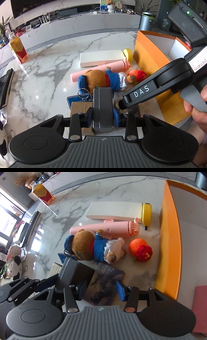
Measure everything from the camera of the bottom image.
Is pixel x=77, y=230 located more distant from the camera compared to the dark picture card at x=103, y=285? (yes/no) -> Yes
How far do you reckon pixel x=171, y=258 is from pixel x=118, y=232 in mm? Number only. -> 119
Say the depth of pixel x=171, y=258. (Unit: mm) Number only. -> 105
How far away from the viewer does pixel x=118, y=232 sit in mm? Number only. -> 196
